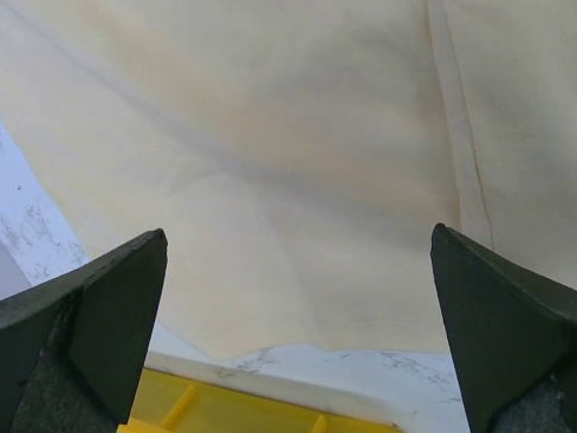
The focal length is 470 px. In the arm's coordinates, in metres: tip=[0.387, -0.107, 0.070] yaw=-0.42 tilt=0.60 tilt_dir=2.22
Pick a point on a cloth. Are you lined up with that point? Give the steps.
Cloth: pixel (291, 83)
Spot straight below the gripper: (368, 159)
Error right in the picture ≈ -0.036 m
Error up in the picture ≈ 0.026 m
Picture right, in the arm's axes = (cos(yaw), sin(yaw)) = (cos(-0.42), sin(-0.42)) = (0.913, -0.408)
Picture up, in the arm's axes = (-sin(yaw), cos(yaw)) = (0.408, 0.913)
Move = error right · picture right + error up · picture up = -0.036 · (0.913, -0.408) + 0.026 · (0.408, 0.913) = (-0.022, 0.038) m
Target = tip + move = (0.387, -0.107) + (-0.022, 0.038) = (0.365, -0.069) m
Length of the move = √((-0.022)² + 0.038²) = 0.044 m
Lined up (within 0.02 m)? 0.044 ≥ 0.02, so no
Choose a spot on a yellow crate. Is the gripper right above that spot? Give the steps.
Yellow crate: pixel (186, 420)
Spot straight below the gripper: (368, 159)
Error right in the picture ≈ -0.105 m
Error up in the picture ≈ -0.232 m
Picture right, in the arm's axes = (cos(yaw), sin(yaw)) = (cos(-0.42), sin(-0.42)) = (0.913, -0.408)
Picture up, in the arm's axes = (-sin(yaw), cos(yaw)) = (0.408, 0.913)
Move = error right · picture right + error up · picture up = -0.105 · (0.913, -0.408) + (-0.232) · (0.408, 0.913) = (-0.191, -0.169) m
Target = tip + move = (0.387, -0.107) + (-0.191, -0.169) = (0.196, -0.276) m
Length of the move = √((-0.191)² + (-0.169)²) = 0.255 m
Lined up (within 0.02 m)? 0.255 ≥ 0.02, so no
